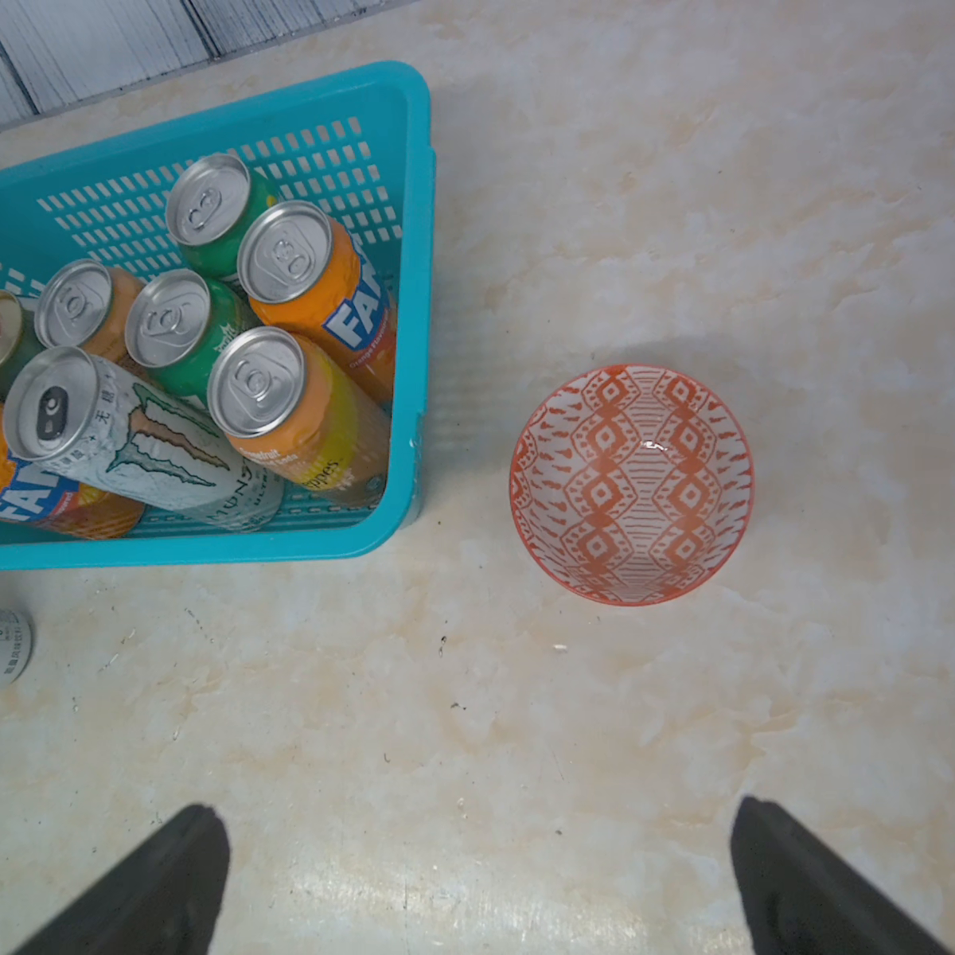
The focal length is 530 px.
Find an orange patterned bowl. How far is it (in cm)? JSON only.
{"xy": [632, 455], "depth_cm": 30.2}
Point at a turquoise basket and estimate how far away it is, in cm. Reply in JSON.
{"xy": [335, 137], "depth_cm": 32.5}
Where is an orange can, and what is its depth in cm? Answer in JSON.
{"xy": [309, 276], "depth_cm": 26.4}
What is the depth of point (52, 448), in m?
0.242
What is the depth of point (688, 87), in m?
0.360
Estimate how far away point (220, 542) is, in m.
0.263
